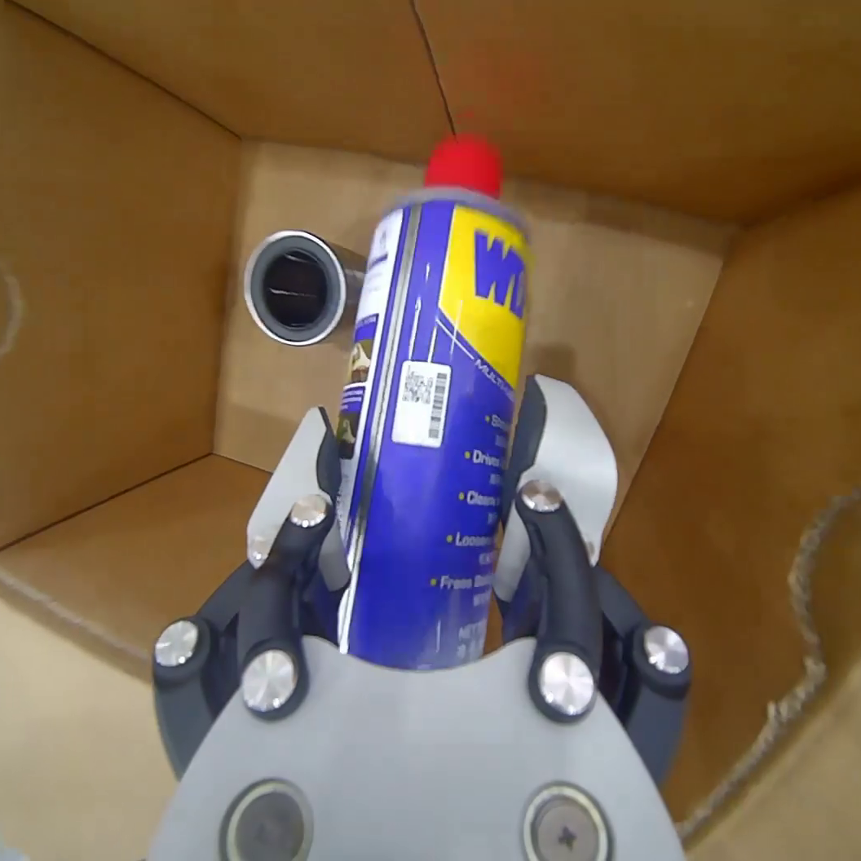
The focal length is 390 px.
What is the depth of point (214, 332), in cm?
25.5
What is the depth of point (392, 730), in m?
0.05
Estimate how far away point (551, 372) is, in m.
0.22
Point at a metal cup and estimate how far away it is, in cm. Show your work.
Location: (297, 284)
Edge pixels: (282, 344), (308, 233)
Span in the image = √((308 − 282)² + (344 − 233)²) = 114 px
True span ≈ 5.1 cm
Distance = focal length × true span ÷ span in the image = 390 × 5.1 ÷ 114 = 17.4 cm
